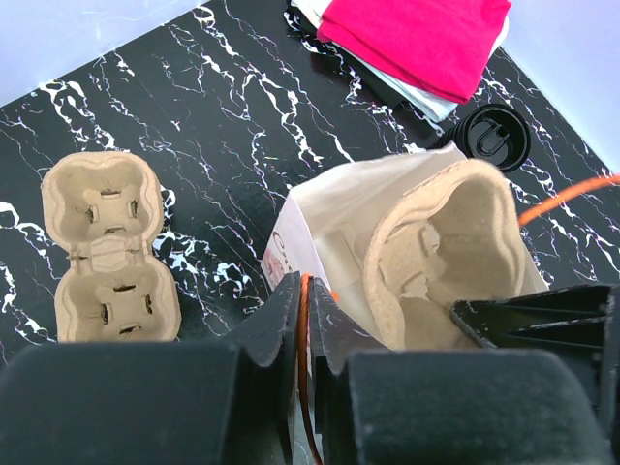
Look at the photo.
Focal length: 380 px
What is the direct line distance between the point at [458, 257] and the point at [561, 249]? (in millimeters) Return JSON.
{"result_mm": 429}
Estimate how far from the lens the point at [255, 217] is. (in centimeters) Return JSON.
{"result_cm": 47.6}
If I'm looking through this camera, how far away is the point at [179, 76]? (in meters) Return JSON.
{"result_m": 0.496}
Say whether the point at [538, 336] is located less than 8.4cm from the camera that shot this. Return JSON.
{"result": false}
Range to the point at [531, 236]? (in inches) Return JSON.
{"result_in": 21.7}
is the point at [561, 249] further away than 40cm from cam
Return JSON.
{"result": true}
